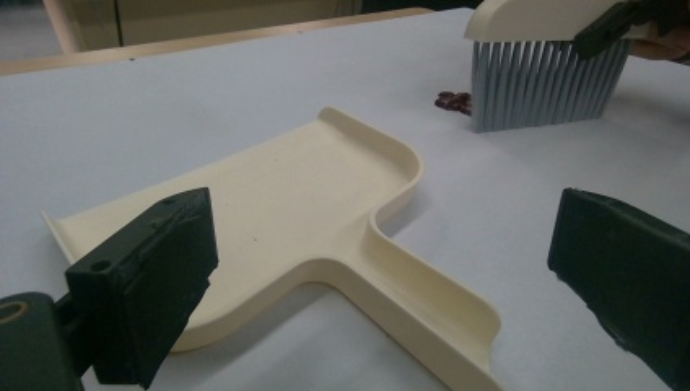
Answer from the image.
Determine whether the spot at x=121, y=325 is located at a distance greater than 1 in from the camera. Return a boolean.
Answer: True
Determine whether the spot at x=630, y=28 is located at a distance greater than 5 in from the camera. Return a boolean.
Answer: True
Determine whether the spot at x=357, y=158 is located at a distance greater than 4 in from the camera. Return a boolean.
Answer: True
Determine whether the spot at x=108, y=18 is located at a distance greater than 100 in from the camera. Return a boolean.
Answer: False
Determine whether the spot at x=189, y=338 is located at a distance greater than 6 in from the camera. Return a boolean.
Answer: False
